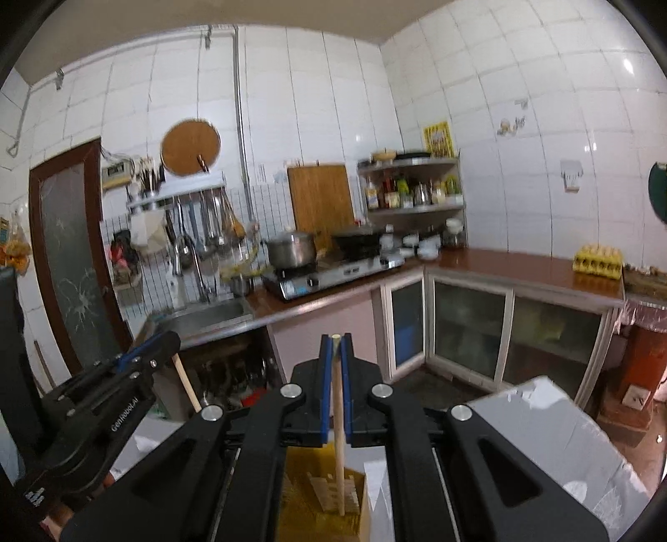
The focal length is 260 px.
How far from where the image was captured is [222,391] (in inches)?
49.17

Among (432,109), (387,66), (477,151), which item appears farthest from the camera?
(387,66)

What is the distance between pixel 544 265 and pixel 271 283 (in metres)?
1.42

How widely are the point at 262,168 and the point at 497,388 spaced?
6.060 feet

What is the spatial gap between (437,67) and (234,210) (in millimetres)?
1812

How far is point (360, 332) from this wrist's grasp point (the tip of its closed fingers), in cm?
121.2

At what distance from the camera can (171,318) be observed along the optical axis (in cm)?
108.3

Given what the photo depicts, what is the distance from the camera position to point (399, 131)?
6.312 feet

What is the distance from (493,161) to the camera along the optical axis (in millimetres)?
1322

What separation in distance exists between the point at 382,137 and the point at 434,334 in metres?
1.54

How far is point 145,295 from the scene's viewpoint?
118.0cm

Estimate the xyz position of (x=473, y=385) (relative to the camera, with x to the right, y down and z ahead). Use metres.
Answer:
(0.799, 0.646, 1.222)

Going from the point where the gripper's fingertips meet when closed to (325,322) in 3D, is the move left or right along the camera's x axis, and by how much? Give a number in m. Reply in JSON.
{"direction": "left", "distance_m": 0.044}

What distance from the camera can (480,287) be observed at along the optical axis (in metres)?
1.08

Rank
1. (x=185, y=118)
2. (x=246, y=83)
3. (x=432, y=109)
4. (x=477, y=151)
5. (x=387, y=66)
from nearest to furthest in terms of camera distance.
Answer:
(x=185, y=118)
(x=246, y=83)
(x=477, y=151)
(x=432, y=109)
(x=387, y=66)

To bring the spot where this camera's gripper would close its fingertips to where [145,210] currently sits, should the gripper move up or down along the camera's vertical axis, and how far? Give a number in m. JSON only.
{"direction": "up", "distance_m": 0.362}

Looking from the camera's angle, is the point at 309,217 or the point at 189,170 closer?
the point at 189,170

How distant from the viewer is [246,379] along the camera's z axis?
134.3 centimetres

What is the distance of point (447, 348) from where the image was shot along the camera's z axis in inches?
55.23

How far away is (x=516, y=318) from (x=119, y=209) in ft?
6.98

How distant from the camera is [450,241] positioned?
1.67 metres

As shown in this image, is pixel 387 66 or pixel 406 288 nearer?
pixel 406 288

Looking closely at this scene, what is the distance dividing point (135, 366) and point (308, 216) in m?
1.54

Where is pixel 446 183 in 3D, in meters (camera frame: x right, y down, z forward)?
(0.803, -0.645, 1.638)

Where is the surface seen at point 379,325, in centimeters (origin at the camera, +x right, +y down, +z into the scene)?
(23.8, 27.8, 133.9)

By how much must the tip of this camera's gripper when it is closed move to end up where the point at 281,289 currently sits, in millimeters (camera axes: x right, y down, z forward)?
(-230, 33, 955)

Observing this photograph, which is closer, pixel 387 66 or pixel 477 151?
pixel 477 151
